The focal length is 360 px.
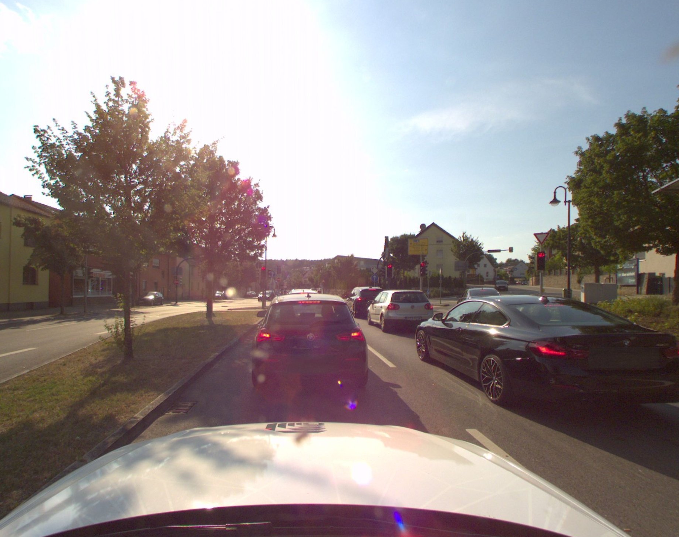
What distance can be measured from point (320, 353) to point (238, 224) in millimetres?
11497

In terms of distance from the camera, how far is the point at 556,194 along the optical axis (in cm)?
2123

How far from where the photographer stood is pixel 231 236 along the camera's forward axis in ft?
49.5

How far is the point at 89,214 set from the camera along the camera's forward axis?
18.4 ft

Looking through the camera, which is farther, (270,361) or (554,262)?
(554,262)

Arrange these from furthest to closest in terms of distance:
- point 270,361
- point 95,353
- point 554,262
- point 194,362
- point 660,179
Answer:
1. point 554,262
2. point 660,179
3. point 95,353
4. point 194,362
5. point 270,361

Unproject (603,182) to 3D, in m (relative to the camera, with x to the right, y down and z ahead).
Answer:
(10.38, -3.38, 16.32)

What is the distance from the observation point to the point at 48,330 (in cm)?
1267

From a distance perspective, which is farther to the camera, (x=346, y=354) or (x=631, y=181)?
(x=631, y=181)

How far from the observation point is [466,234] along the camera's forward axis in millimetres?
62045

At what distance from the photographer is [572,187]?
16.8 m

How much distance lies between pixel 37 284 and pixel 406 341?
27952mm

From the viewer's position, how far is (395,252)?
5494 cm

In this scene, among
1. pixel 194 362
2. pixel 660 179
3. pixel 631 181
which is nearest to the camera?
pixel 194 362

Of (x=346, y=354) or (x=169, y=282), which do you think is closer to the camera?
(x=346, y=354)

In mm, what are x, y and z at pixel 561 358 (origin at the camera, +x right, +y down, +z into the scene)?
(2386, 984, 4290)

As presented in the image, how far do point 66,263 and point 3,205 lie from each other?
6163mm

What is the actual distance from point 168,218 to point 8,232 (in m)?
24.4

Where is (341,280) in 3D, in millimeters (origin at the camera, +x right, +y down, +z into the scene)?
(-204, 2428, 70672)

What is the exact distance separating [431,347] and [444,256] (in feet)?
218

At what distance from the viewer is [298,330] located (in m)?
4.90

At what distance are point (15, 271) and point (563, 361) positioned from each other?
30315 mm

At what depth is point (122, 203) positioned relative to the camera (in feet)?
20.7
